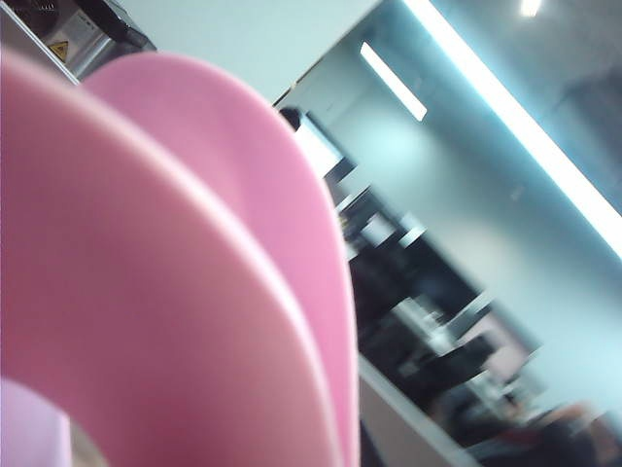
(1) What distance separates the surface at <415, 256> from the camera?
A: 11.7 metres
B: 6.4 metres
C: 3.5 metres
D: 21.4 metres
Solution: C
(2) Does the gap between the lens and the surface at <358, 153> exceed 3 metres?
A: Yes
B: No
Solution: A
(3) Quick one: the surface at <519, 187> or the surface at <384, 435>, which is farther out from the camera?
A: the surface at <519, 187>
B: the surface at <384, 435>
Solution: A
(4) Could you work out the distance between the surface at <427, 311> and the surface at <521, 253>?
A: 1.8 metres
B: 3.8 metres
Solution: A
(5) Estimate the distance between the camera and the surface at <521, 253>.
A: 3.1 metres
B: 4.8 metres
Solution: B
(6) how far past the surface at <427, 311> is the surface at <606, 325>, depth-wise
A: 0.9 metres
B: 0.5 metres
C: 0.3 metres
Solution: A
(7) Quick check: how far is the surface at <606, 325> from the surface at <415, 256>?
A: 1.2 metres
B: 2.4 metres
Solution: B
